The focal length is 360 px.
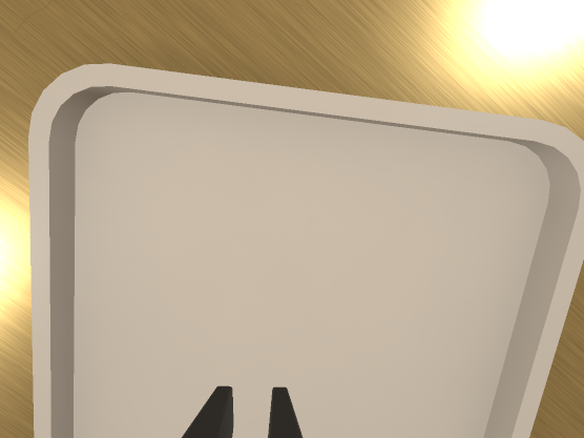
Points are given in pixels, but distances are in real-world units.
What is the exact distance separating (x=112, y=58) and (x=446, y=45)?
0.119 meters

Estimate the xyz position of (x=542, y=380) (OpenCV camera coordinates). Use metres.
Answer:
(0.093, 0.060, 0.137)

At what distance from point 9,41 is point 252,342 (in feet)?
0.473

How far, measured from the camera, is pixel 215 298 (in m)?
0.146

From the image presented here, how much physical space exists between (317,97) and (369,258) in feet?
0.211

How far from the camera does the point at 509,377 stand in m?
0.147

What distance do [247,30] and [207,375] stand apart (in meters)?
0.136

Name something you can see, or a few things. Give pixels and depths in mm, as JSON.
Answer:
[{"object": "tray", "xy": [294, 270], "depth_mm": 144}]

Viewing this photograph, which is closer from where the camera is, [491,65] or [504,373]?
[491,65]

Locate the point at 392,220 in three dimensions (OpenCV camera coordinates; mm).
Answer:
(38, 0, 139)

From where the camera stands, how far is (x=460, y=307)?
14.7 cm

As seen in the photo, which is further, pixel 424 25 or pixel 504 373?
pixel 504 373

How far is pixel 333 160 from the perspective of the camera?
0.135m

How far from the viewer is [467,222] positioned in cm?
13.9

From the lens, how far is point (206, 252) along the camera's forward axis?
0.142m

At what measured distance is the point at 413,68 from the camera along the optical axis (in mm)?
131

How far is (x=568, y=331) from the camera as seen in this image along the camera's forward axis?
152mm
